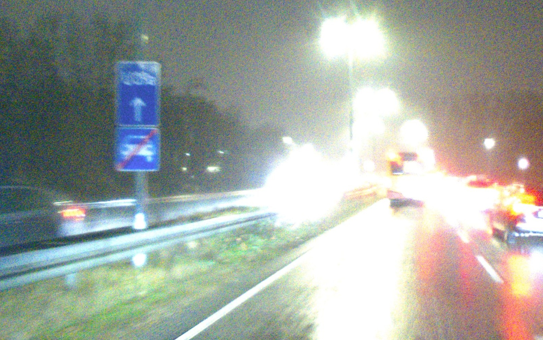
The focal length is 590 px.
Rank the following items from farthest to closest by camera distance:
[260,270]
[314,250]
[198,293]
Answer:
1. [314,250]
2. [260,270]
3. [198,293]

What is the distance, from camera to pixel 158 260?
914 cm

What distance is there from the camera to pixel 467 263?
1078cm

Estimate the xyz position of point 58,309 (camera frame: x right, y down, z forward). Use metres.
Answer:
(-2.16, 1.34, 6.04)

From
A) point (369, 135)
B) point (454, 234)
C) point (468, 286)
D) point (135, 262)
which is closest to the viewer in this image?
point (468, 286)

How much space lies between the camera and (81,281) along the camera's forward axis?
23.4ft

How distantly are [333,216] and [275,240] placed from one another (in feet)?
31.5

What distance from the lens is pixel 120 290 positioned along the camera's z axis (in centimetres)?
717

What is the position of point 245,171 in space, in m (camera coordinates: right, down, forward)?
(-2.69, 0.20, 62.79)

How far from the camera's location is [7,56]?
150 feet

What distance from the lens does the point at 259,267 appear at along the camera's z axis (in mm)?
9962

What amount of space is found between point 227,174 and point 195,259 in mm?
50964

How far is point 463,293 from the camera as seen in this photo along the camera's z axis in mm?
7999

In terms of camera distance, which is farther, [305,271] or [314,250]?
[314,250]

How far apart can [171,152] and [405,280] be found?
394 centimetres

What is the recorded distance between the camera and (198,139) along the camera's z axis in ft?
28.8

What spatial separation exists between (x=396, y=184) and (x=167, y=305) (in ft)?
96.7

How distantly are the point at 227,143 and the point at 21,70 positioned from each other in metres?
41.8

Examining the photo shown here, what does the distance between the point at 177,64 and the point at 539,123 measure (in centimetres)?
6203

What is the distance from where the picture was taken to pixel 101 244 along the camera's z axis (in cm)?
698

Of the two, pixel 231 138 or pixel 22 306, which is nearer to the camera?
pixel 22 306

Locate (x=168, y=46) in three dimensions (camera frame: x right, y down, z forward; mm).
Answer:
(-1498, -1709, 8617)
